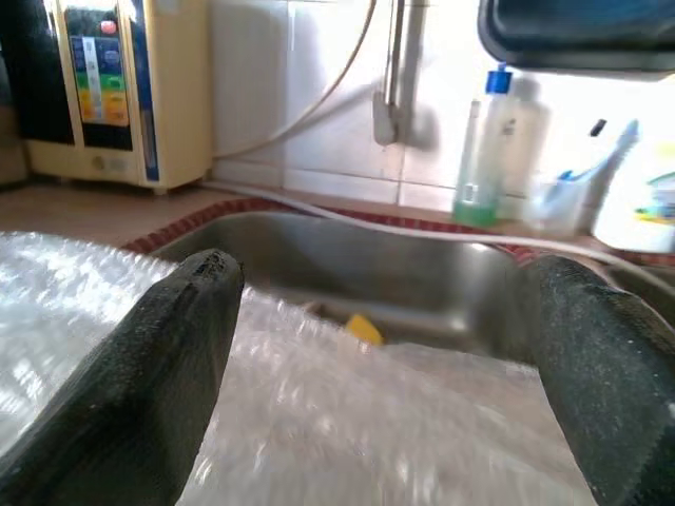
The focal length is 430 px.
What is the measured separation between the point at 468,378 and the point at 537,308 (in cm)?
14.9

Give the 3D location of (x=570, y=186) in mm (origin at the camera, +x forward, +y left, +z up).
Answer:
(532, -301, 79)

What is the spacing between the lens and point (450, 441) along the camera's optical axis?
0.583ft

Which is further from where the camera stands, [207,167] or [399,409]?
[207,167]

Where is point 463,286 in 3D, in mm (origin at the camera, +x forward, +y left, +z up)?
(579, -179, -53)

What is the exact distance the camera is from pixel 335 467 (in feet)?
0.553

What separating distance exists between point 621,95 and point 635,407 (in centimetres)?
62.0

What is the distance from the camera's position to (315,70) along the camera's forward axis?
636 mm

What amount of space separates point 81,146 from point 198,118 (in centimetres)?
15.9

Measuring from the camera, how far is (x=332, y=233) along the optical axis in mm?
610

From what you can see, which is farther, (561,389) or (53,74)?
(53,74)

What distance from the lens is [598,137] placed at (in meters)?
0.483

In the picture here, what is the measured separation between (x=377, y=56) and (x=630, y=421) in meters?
0.624

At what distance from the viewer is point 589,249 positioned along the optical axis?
0.512m

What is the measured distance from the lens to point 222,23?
25.42 inches

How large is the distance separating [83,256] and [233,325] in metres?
0.231

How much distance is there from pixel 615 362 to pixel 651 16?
1.846ft

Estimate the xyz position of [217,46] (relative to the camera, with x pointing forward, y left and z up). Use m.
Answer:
(0.656, 0.182, 0.315)

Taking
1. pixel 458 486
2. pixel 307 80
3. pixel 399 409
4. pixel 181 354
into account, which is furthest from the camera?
pixel 307 80

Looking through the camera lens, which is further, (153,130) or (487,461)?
(153,130)

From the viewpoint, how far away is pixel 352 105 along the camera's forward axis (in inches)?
25.14

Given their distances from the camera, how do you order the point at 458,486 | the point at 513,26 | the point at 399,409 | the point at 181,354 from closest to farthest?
the point at 181,354
the point at 458,486
the point at 399,409
the point at 513,26

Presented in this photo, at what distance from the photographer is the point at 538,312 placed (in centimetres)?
9.2
